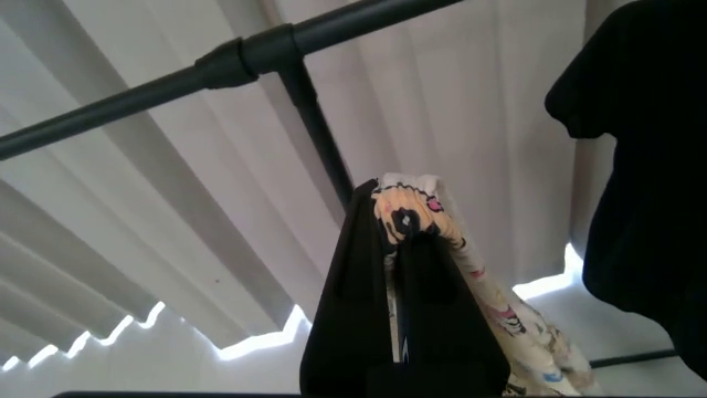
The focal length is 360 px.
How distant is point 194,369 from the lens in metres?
1.371

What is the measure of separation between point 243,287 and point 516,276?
0.913 m

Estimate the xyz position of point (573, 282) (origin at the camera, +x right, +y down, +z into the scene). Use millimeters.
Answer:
(730, 263, 1163)

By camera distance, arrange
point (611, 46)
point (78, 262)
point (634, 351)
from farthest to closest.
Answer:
point (78, 262) > point (634, 351) > point (611, 46)

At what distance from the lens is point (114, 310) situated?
1.568m

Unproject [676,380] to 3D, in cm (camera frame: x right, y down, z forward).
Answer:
(86.2, 47.3, 94.2)

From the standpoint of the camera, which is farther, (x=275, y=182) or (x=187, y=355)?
(x=187, y=355)

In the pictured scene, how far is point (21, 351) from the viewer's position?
1627mm

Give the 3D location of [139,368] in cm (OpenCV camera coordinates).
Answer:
(-85.6, 67.8, 144.7)

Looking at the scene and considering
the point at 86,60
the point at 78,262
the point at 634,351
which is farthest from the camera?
the point at 78,262

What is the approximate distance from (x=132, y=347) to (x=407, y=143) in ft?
4.851

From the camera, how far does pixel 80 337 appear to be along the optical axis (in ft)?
5.367

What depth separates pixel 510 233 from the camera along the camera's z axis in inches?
41.45

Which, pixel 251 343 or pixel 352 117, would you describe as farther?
pixel 251 343

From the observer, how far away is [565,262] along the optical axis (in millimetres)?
1183

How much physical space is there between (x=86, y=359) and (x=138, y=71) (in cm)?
148.3

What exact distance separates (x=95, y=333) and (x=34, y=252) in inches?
20.55

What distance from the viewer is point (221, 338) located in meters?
1.363

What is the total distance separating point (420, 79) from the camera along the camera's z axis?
0.704 meters

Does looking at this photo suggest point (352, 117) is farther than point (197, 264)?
No

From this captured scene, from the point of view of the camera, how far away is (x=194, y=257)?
1090mm

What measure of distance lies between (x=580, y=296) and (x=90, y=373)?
6.288ft

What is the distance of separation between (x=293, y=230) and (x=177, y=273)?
43.4 centimetres
